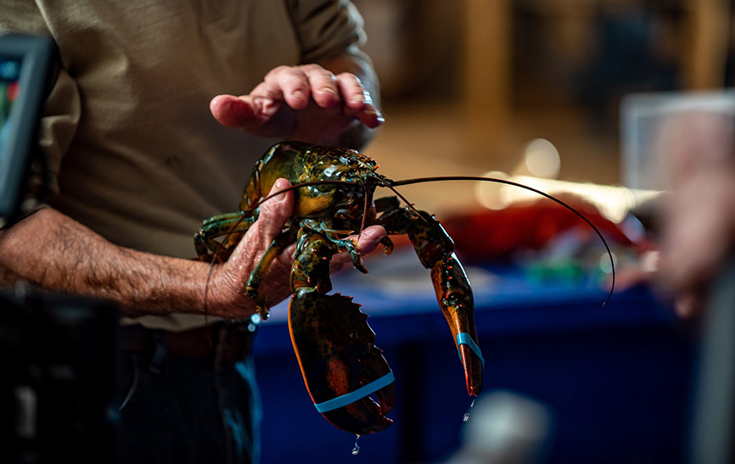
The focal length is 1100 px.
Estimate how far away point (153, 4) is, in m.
1.19
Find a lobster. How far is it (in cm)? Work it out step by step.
Position in the image: (337, 315)
Endpoints: (283, 142), (388, 423)
Apparent span = √((388 − 283)² + (423 − 142)²) = 300 px
True span ≈ 29.0 cm
Depth = focal length × true span ÷ apparent span = 1100 × 29.0 ÷ 300 = 106.3 cm
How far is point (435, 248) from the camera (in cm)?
110.3
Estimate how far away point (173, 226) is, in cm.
125.8
